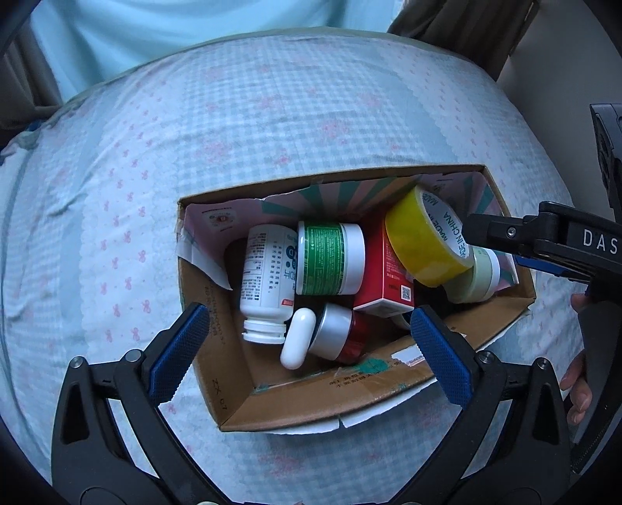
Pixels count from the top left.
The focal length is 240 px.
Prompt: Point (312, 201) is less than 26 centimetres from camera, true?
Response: yes

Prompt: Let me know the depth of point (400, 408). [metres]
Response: Somewhere near 0.193 metres.

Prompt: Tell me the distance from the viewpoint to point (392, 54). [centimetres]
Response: Approximately 40.0 centimetres.

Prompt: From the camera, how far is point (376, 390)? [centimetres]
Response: The camera is 12.9 centimetres from point (376, 390).

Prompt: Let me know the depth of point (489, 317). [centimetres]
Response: The depth is 17.0 centimetres.

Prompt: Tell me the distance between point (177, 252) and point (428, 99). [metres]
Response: Best guess: 0.467 metres.

